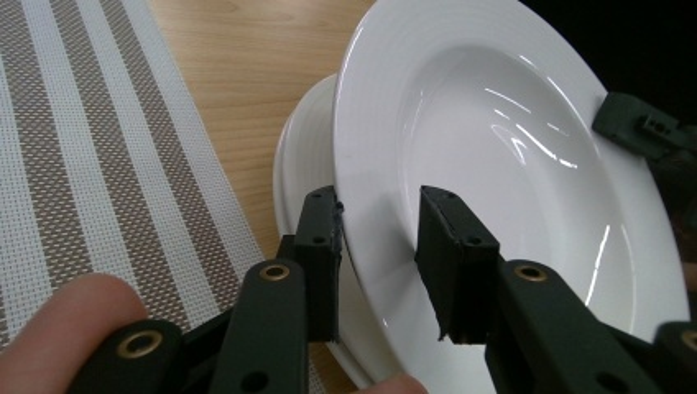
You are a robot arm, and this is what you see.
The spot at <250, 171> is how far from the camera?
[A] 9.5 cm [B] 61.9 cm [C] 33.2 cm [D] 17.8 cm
D
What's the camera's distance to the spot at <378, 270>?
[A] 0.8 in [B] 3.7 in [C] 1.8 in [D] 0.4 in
B
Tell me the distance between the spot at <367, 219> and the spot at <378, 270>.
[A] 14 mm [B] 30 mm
A
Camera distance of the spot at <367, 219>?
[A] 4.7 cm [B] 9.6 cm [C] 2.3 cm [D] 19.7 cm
B
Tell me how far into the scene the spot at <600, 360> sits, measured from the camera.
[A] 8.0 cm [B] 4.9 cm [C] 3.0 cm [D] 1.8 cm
B
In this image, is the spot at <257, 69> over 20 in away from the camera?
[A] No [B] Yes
A
